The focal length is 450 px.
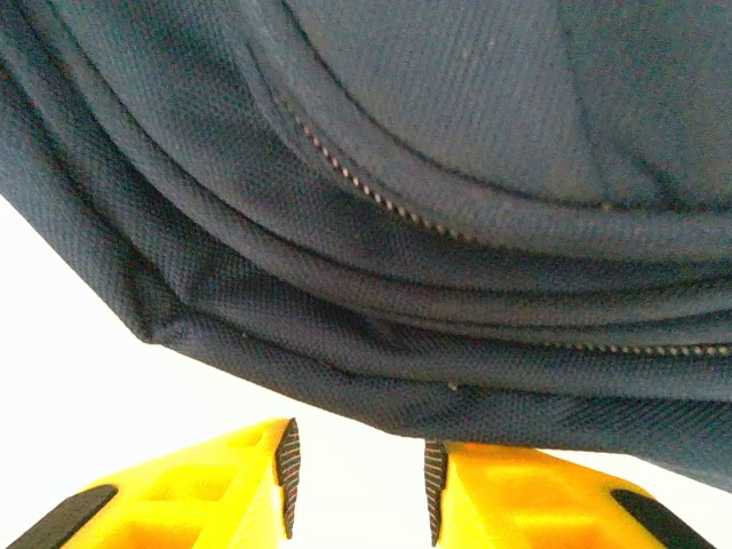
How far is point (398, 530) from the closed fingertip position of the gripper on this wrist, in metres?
0.05

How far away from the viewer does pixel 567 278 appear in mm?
66

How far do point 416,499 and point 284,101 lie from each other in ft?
0.36

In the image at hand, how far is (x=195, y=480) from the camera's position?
0.07 metres

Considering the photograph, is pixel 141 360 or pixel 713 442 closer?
pixel 713 442

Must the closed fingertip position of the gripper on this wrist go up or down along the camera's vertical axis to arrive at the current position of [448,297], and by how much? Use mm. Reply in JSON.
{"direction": "up", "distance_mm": 31}

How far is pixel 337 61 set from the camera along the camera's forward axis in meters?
0.06

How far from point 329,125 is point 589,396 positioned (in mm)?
58

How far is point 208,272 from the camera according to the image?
3.16 inches

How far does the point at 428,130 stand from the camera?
0.199ft

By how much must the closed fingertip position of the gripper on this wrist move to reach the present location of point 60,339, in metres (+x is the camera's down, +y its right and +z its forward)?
(-0.017, -0.085, 0.032)

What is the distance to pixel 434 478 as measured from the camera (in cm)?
8.4

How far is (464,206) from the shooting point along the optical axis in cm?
6.1

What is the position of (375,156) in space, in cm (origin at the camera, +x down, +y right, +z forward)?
(-1.7, 0.2, 6.2)

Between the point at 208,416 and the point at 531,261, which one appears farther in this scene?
the point at 208,416

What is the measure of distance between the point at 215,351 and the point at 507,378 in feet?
0.16

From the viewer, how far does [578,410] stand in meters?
0.07

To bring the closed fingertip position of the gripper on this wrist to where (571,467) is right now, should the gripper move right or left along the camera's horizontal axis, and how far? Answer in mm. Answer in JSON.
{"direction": "right", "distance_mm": 33}

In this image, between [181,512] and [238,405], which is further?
[238,405]

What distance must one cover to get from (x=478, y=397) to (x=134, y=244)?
0.07 m

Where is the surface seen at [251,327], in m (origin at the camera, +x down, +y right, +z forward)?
(0.009, -0.019, 0.078)

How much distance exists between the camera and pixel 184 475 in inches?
2.77

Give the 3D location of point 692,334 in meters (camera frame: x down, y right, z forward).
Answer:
(0.008, 0.049, 0.065)

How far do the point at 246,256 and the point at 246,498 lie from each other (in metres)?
0.04

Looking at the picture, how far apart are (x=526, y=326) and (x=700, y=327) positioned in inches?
0.96
